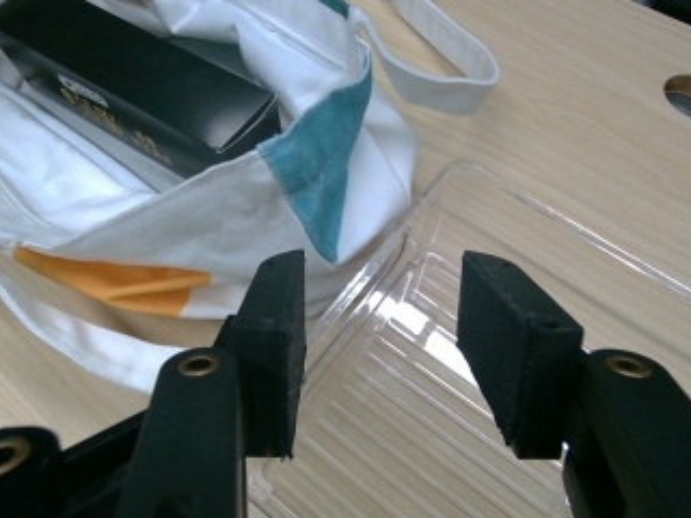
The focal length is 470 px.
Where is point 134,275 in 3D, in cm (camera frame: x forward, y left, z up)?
(21.2, 9.6, -0.7)

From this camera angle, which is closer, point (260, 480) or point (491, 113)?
point (260, 480)

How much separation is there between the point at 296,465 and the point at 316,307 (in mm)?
75

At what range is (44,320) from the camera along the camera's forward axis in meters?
0.19

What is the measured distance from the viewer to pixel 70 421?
0.22 m

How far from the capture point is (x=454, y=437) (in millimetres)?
223

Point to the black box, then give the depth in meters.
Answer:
(134, 83), 0.253 meters

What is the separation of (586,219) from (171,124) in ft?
0.81

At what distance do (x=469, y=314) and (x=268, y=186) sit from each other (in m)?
0.10

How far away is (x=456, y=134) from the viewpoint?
320 mm

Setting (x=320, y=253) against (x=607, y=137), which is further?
(x=607, y=137)

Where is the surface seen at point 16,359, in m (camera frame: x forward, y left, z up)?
(0.234, 0.166, -0.051)

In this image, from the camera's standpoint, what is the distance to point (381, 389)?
0.765 ft

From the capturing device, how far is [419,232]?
280 mm

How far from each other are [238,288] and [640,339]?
0.702 feet

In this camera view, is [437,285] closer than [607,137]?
Yes

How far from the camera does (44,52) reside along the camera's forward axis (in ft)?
0.86

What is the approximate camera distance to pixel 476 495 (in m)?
0.21
